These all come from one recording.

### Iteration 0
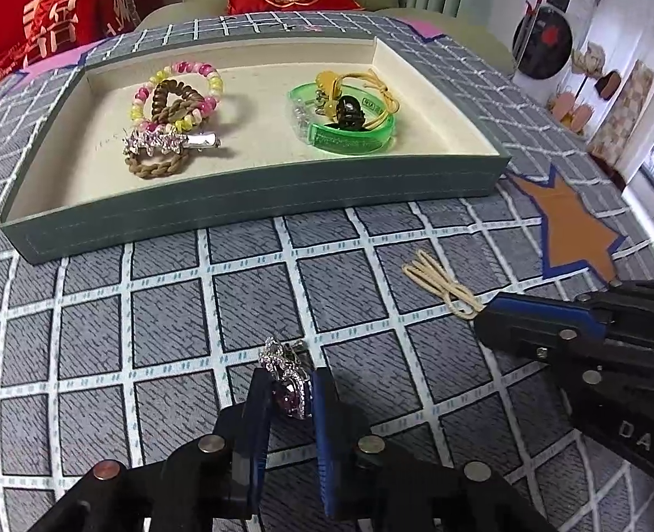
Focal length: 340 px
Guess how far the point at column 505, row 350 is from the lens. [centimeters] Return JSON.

{"answer_cm": 13}

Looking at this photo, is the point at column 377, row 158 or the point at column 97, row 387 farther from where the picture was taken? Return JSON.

{"answer": "point at column 377, row 158"}

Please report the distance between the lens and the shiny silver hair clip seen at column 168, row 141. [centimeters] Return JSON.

{"answer_cm": 18}


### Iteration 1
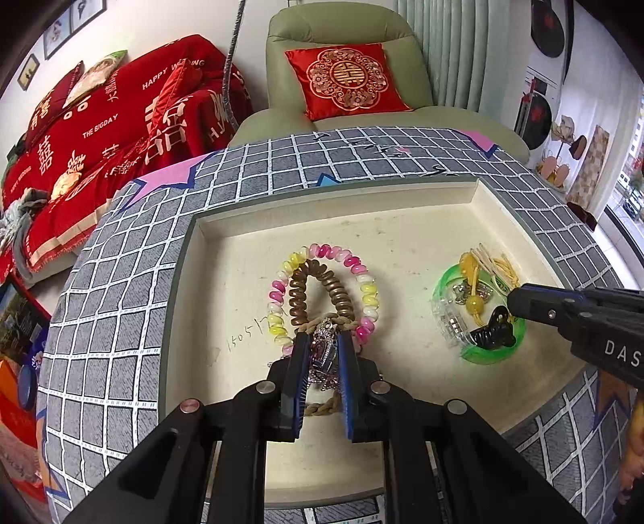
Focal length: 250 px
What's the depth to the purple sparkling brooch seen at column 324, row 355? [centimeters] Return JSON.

{"answer_cm": 13}

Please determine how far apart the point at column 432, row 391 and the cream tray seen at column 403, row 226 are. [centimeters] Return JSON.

{"answer_cm": 14}

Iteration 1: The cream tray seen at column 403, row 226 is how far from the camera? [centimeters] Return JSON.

{"answer_cm": 21}

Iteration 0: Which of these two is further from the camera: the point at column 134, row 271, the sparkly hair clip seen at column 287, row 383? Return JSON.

{"answer": "point at column 134, row 271"}

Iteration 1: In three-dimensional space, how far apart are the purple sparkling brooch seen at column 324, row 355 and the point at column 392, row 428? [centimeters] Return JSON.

{"answer_cm": 7}

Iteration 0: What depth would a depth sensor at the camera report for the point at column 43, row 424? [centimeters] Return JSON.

{"answer_cm": 9}

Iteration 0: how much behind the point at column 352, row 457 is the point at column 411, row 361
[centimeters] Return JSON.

{"answer_cm": 6}

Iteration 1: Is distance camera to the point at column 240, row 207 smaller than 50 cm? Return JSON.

{"answer": true}

